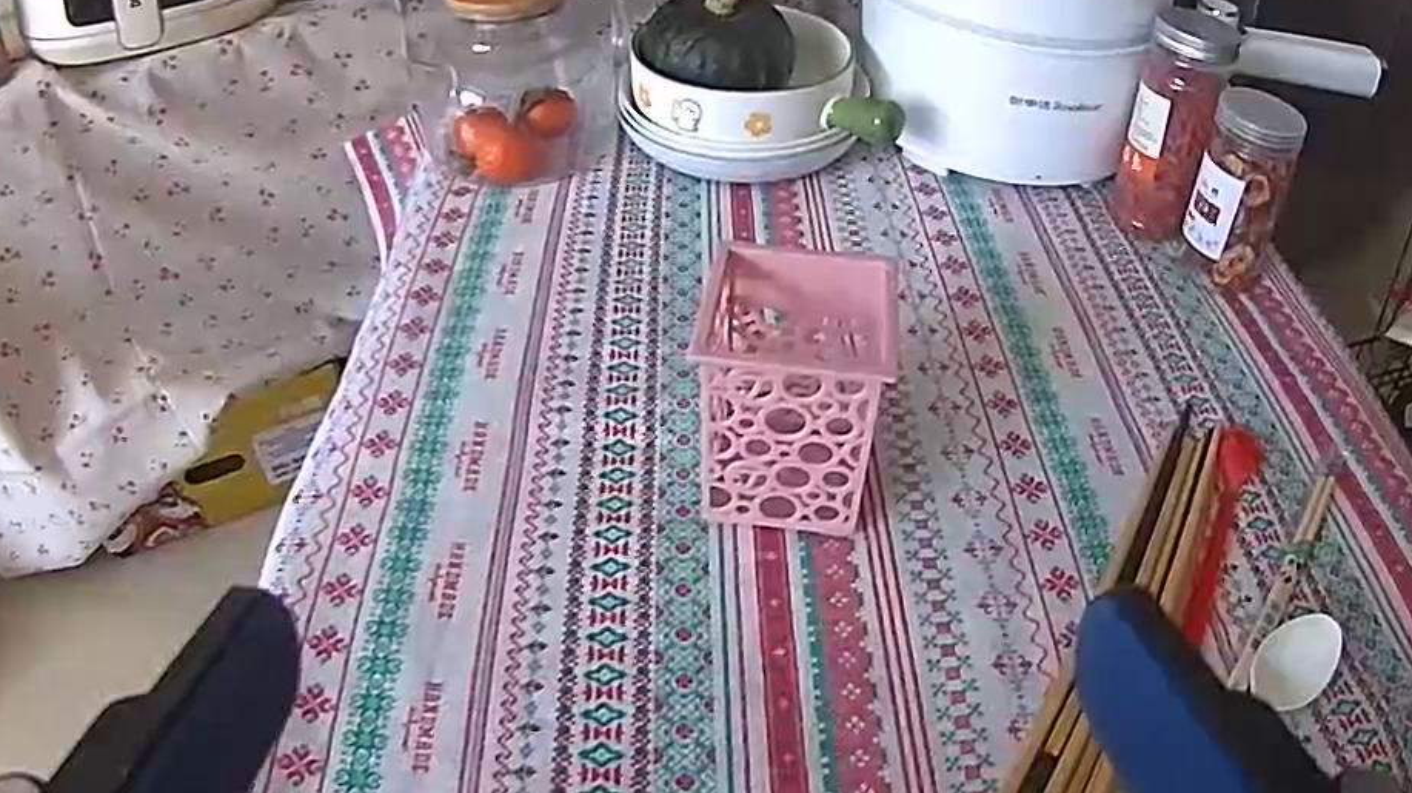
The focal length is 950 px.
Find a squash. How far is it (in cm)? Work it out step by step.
Pixel: (729, 42)
Opposite edges: (638, 35), (793, 35)
Size in the image = 793 - 638 = 155 px
True size ≈ 10.1 cm
Depth = focal length · true size / size in the image = 950 · 10.1 / 155 = 61.9 cm
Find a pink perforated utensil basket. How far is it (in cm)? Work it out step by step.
Pixel: (764, 438)
Opposite edges: (775, 526), (803, 252)
Size in the image = √((803 - 775)² + (526 - 252)²) = 275 px
True size ≈ 11.8 cm
Depth = focal length · true size / size in the image = 950 · 11.8 / 275 = 40.8 cm
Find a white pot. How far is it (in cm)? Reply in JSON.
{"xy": [1012, 6], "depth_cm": 52.3}
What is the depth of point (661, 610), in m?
0.378
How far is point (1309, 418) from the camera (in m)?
0.443
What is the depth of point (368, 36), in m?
0.697
